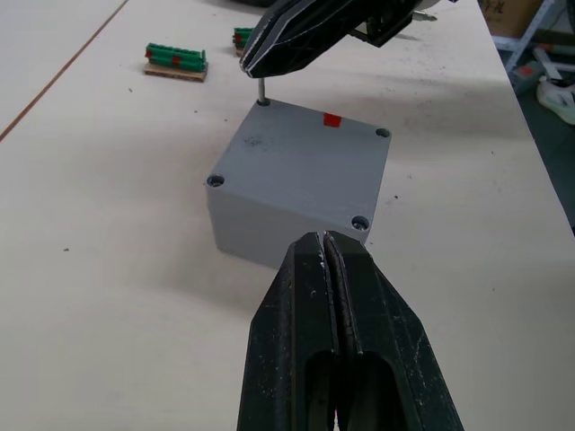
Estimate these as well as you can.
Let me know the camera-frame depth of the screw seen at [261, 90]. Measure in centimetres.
19.0 centimetres
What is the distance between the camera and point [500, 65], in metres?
0.354 metres
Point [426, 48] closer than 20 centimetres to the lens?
No
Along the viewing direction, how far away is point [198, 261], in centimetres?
19.3 centimetres
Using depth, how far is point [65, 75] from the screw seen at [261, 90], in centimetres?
18.6 centimetres
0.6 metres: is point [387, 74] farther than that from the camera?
No
